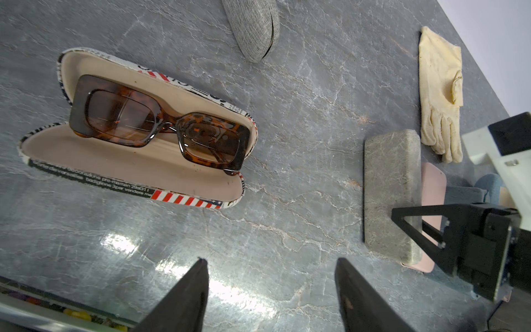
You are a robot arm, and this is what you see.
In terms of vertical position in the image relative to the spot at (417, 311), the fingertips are further up.
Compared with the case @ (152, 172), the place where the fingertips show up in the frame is lower.
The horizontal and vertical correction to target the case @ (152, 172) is 100 mm left and 9 mm up.
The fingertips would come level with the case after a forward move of 79 mm.
